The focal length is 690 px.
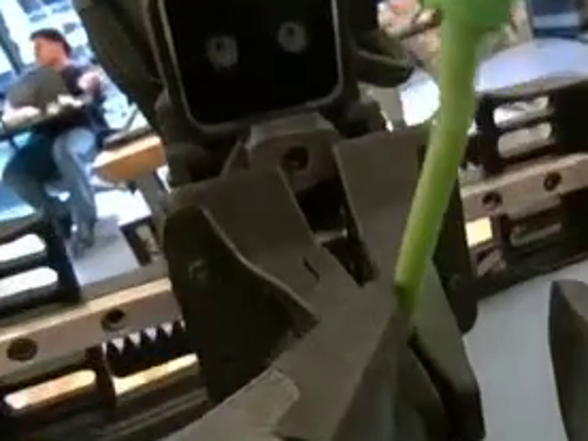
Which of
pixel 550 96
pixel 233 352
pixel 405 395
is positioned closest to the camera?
pixel 405 395

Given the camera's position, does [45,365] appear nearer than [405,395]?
No

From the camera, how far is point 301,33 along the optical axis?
0.575 ft

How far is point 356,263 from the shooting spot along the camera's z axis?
6.34 inches

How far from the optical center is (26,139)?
3697mm

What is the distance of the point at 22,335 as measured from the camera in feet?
0.566

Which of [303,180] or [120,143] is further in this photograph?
[120,143]

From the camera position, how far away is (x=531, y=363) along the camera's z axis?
51.1 centimetres

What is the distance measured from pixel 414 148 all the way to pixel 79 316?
9.1 centimetres

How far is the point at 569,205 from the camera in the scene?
193 millimetres

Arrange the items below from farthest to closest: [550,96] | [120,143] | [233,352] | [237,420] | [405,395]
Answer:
1. [120,143]
2. [550,96]
3. [233,352]
4. [405,395]
5. [237,420]

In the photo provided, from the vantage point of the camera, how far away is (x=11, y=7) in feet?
12.105

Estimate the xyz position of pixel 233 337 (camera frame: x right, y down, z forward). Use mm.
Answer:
(-13, 27, 166)

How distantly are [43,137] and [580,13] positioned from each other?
3233mm

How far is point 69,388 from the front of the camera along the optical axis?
185 millimetres

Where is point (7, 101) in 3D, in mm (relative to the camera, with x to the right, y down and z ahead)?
(-1382, -594, 3662)

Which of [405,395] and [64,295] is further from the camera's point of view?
[64,295]

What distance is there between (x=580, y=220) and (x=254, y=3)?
0.372ft

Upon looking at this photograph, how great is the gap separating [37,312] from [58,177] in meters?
3.765

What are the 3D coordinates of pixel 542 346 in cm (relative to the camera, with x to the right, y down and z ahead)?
(19.6, 9.9, 52.2)

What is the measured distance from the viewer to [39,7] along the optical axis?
370.4cm

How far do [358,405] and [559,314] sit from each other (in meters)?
0.042

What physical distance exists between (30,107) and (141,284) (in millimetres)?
3702
